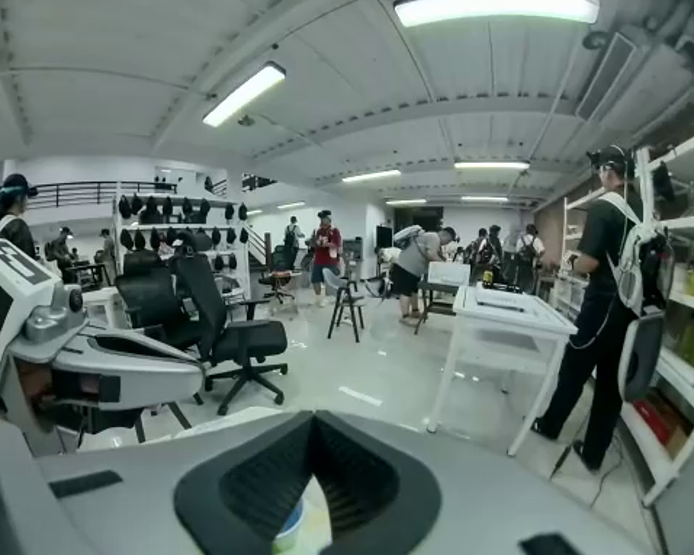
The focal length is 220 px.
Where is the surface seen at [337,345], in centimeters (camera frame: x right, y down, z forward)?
(-9.3, 73.9, 232.5)

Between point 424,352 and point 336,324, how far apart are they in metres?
1.214

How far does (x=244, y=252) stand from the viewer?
3559mm

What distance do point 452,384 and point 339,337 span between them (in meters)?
1.331

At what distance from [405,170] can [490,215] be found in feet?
7.975

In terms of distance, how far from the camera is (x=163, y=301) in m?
1.441

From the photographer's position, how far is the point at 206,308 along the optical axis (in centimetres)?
113.5

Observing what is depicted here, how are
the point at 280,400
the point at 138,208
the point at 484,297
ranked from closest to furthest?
the point at 484,297 → the point at 280,400 → the point at 138,208

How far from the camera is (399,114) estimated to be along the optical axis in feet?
8.329

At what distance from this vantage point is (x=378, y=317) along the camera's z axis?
10.901 feet

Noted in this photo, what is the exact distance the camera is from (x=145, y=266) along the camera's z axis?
1.434 metres

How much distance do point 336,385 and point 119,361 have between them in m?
1.707

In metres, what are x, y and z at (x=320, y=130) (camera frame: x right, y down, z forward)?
(-0.356, -2.318, 3.135)

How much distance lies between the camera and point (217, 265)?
10.079 ft

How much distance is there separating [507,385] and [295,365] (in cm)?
183.0

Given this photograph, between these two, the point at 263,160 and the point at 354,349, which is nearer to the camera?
the point at 354,349

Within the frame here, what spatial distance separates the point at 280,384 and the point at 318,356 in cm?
56.1

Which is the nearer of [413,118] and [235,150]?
[413,118]

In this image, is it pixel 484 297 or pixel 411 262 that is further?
pixel 411 262

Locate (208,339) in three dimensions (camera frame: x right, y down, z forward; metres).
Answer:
(-0.831, 0.361, 1.117)

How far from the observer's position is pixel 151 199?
6.913ft

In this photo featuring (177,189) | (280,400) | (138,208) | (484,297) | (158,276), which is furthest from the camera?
(177,189)

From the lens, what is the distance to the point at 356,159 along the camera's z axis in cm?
435.7
